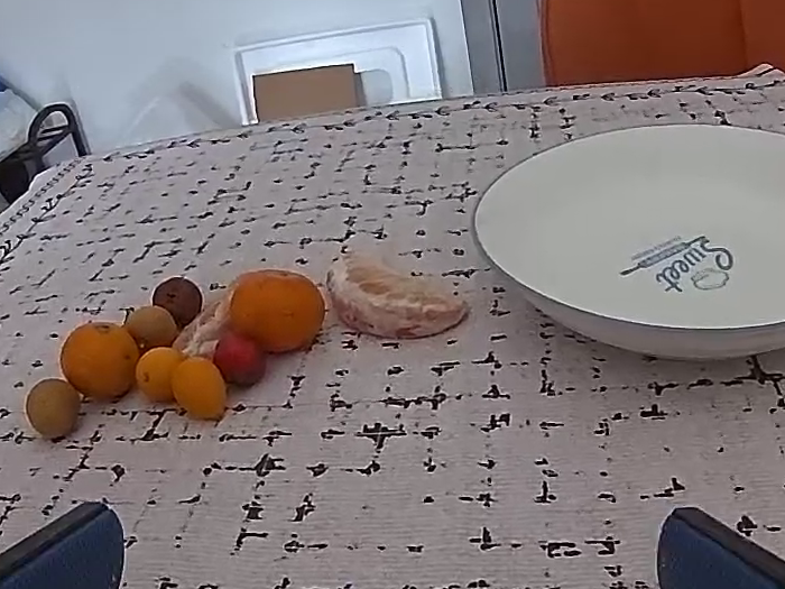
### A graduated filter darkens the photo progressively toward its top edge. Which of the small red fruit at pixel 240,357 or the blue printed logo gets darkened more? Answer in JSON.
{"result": "the blue printed logo"}

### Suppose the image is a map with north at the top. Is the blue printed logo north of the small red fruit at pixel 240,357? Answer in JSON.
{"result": "yes"}

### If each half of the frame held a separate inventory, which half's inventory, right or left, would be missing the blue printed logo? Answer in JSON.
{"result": "left"}

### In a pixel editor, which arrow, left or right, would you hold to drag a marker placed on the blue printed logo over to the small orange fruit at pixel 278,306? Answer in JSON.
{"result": "left"}

